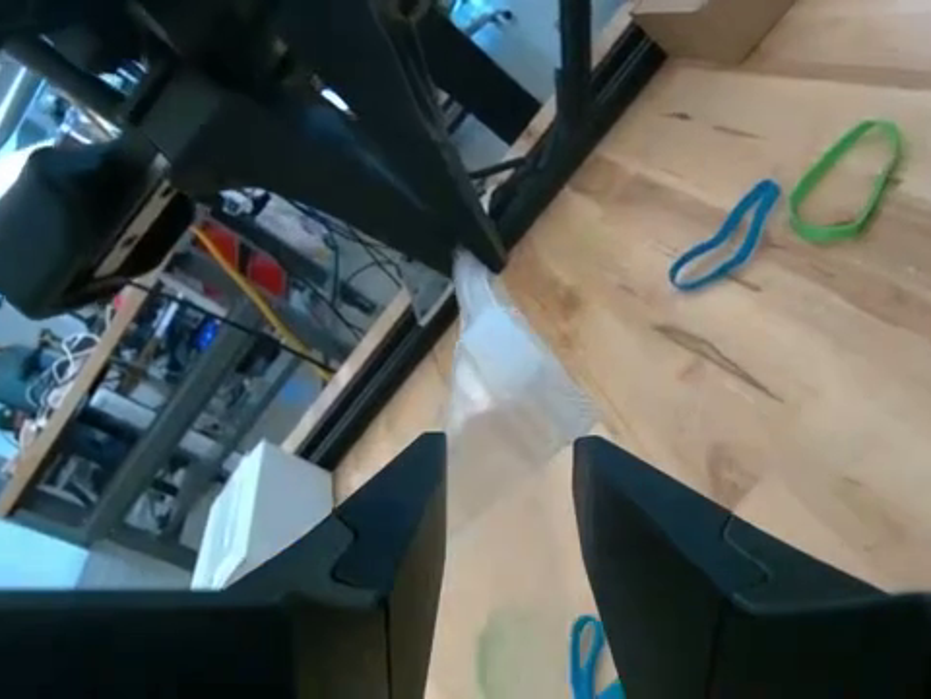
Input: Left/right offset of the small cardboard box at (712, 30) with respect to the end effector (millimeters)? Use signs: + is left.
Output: -156
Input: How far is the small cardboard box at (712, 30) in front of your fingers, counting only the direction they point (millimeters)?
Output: 369
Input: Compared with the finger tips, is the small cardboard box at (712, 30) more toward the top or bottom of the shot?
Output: top
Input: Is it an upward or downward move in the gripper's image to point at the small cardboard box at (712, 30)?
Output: up
